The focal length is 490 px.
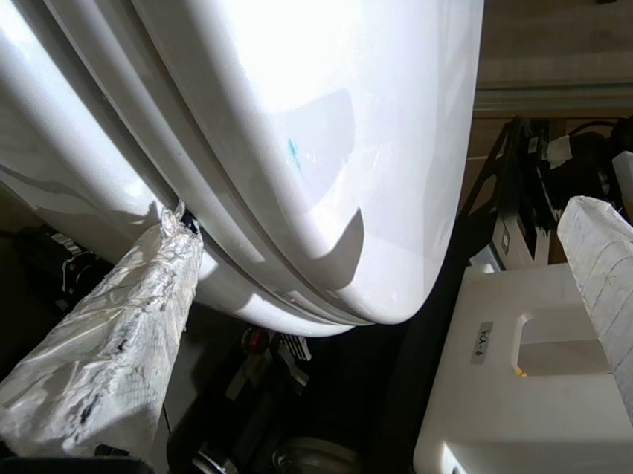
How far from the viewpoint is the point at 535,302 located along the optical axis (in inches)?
14.68

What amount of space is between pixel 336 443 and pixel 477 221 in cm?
26.9

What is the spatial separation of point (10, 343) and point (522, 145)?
0.622 metres

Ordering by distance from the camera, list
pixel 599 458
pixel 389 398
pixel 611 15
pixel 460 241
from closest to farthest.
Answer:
1. pixel 599 458
2. pixel 389 398
3. pixel 460 241
4. pixel 611 15

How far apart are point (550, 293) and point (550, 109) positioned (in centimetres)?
94.6

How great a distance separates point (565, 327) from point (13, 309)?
0.526m

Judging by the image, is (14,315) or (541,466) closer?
(541,466)

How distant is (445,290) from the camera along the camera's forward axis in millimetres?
432

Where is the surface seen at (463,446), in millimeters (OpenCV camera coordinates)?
(98, 140, 310)

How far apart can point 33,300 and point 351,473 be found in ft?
1.231

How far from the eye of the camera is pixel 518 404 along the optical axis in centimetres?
30.9

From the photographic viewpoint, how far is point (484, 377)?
1.113 ft

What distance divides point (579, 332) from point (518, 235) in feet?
0.572

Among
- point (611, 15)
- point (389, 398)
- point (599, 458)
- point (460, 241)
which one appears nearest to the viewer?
point (599, 458)

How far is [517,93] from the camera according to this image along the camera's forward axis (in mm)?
1188

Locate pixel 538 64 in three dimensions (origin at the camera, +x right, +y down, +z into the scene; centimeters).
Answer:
(55.9, -43.4, 117.5)

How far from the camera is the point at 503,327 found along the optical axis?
368 millimetres

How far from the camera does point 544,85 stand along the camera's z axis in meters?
1.164

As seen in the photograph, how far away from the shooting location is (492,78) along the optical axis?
1222mm

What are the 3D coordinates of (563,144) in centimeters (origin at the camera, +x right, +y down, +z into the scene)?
(30.2, -11.3, 56.9)

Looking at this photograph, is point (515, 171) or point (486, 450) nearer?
point (486, 450)

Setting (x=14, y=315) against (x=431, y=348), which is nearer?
(x=431, y=348)

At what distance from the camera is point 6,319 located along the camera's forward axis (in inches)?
19.53
